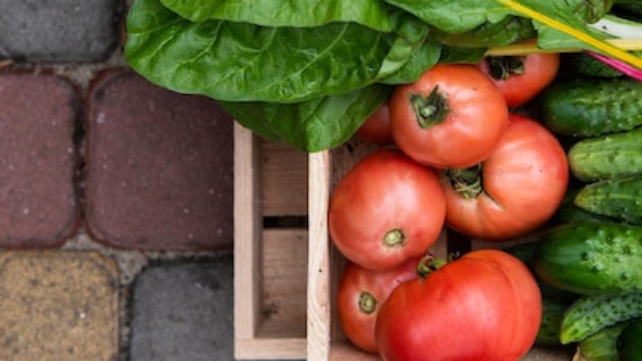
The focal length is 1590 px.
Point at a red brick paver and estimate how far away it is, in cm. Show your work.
Position in the image: (158, 167)
Opposite edges: (116, 72), (193, 250)
Apparent size = sqrt((193 - 116)**2 + (250 - 72)**2) = 194 px
True size ~ 13.1 cm
Depth = focal length * true size / apparent size = 1590 * 13.1 / 194 = 107.4 cm
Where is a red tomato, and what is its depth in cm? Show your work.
Position in the image: (461, 320)
Opposite edges: (379, 352), (539, 290)
Apparent size = sqrt((539 - 379)**2 + (352 - 290)**2) = 172 px
True size ~ 9.2 cm
Depth = focal length * true size / apparent size = 1590 * 9.2 / 172 = 85.0 cm
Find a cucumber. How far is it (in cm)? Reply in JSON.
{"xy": [612, 312], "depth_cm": 88.5}
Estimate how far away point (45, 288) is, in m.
1.082
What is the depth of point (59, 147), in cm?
108.1
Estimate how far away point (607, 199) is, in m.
0.893
